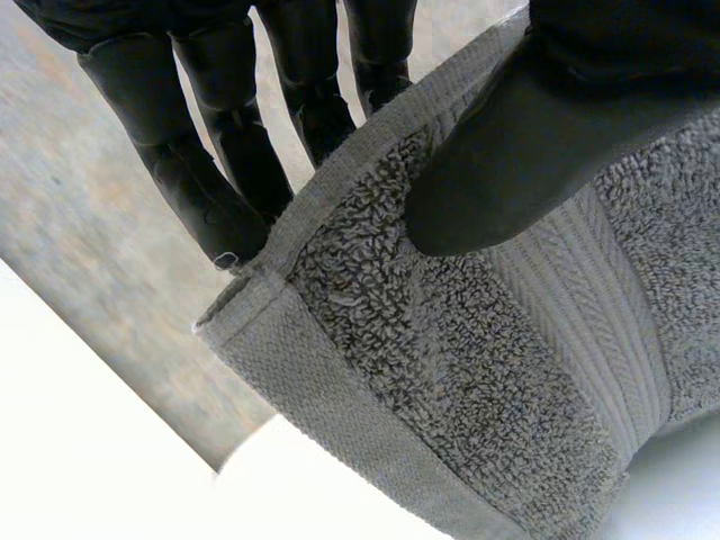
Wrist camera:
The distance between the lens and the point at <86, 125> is 606 millimetres.
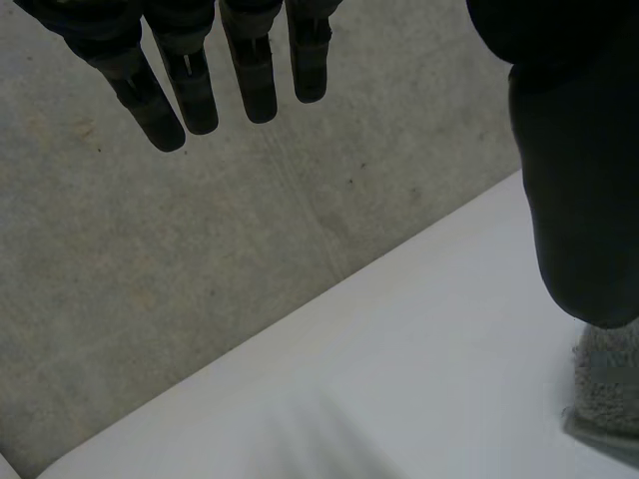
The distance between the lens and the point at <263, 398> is 454 millimetres.
